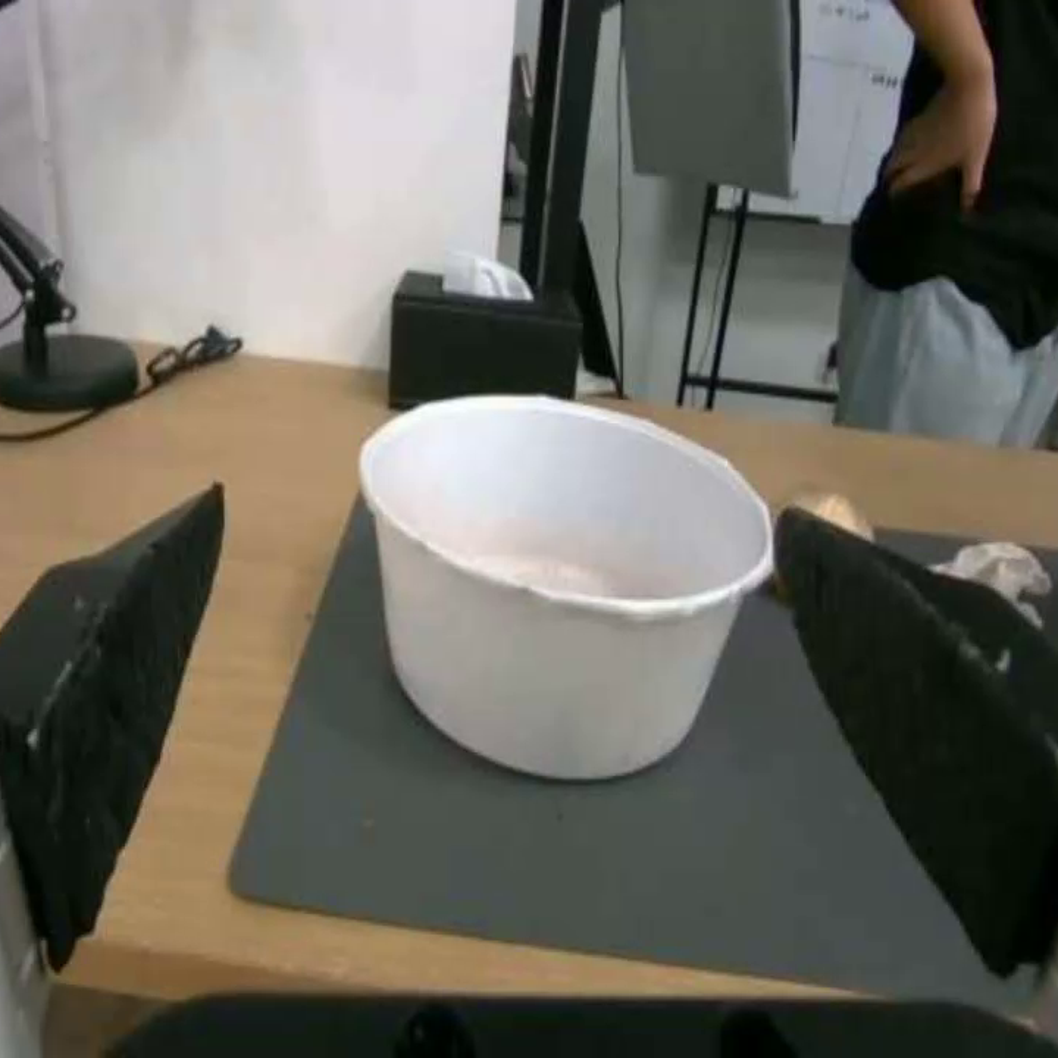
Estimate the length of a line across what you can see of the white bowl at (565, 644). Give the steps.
Real size ~ 21.9 cm
Opposite edges: (565, 403), (565, 778)
Apparent size = 778 - 403 = 375 px
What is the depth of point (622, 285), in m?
3.174
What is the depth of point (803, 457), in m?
0.765
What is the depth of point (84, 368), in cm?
72.4
